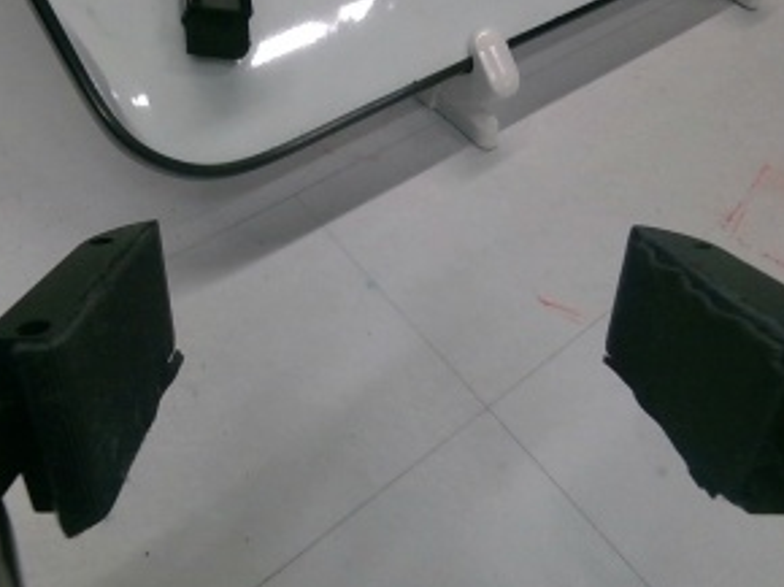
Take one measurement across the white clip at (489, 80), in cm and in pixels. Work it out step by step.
Real span ≈ 3.3 cm
Edge pixels: (454, 126), (511, 54)
Span in the image = √((511 - 454)² + (126 - 54)²) = 92 px
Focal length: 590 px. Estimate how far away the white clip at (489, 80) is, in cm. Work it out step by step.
Distance from the camera = focal length × real span / span in the image = 590 × 3.3 / 92 = 21.2 cm
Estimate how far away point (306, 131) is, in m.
0.166
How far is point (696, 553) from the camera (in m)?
0.142
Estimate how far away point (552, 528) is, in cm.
14.3
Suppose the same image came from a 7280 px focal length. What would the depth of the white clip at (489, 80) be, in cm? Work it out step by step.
Distance from the camera = focal length × real span / span in the image = 7280 × 3.3 / 92 = 261.1 cm
